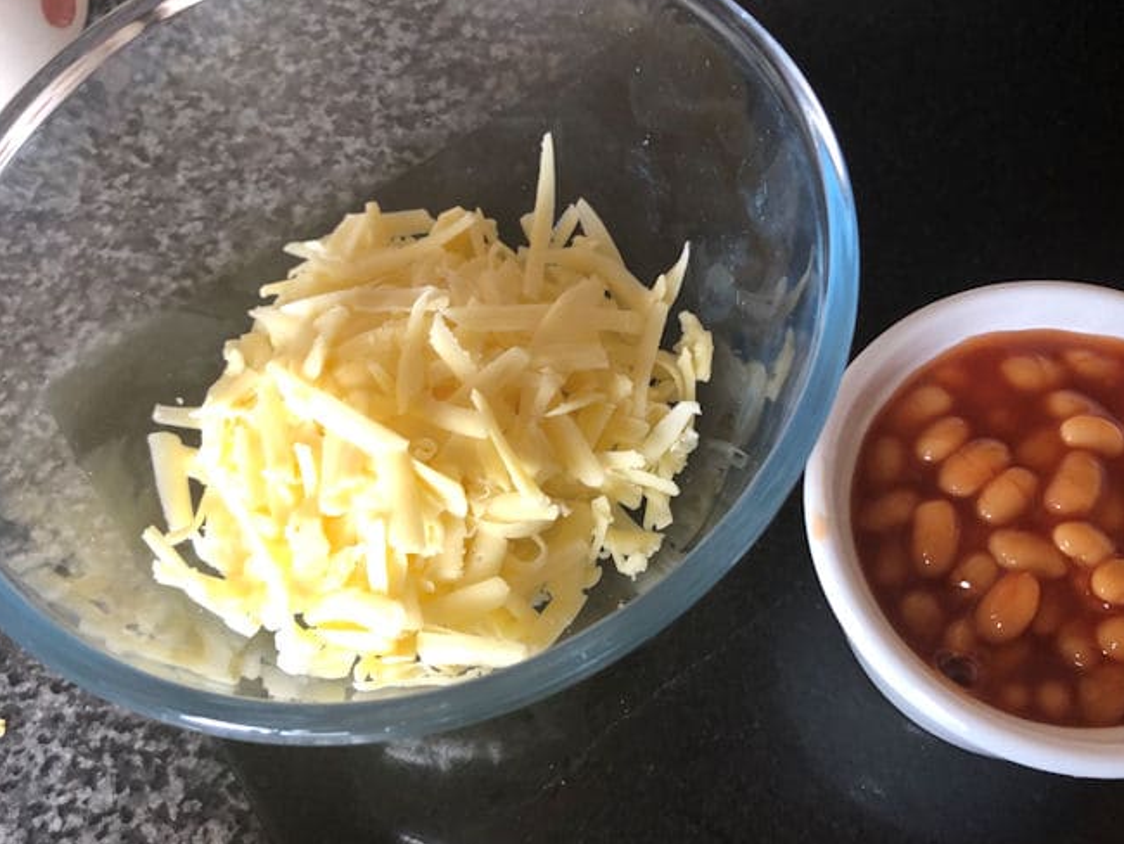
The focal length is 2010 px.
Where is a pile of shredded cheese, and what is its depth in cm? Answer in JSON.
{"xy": [429, 441], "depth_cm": 37.6}
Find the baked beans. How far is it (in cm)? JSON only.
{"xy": [1071, 528], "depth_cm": 38.2}
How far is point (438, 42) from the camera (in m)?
0.459
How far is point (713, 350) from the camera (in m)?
0.418
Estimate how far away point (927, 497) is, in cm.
39.1
